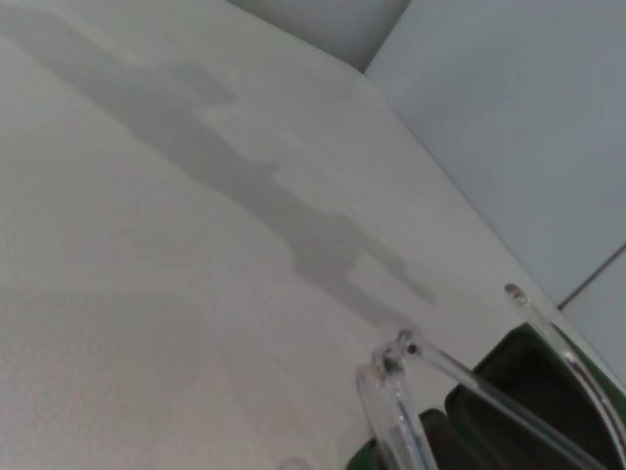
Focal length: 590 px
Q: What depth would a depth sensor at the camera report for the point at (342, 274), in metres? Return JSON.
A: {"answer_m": 0.344}
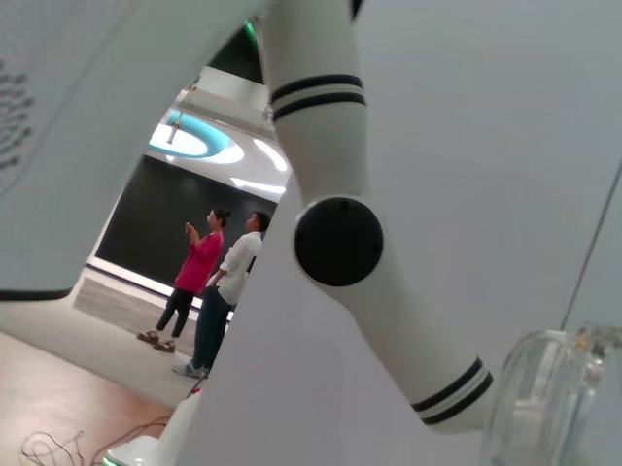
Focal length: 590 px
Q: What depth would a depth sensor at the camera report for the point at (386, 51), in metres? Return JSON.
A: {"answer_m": 0.809}
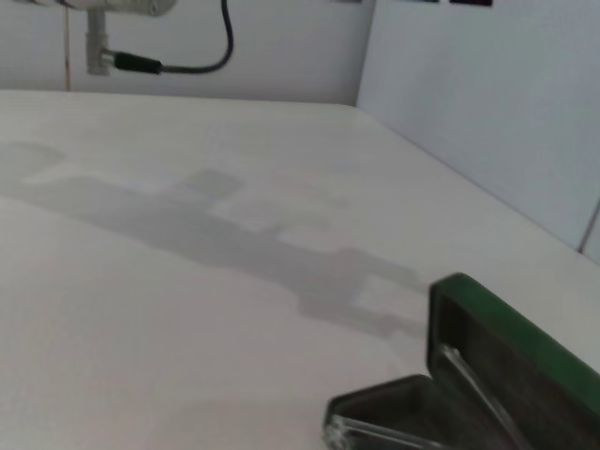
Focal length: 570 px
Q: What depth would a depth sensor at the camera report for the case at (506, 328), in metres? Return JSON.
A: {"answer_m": 0.244}
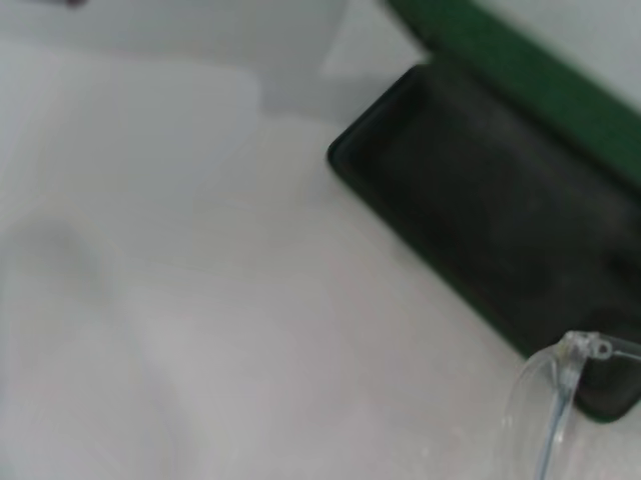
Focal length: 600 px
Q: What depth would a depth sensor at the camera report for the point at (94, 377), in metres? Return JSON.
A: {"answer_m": 0.283}
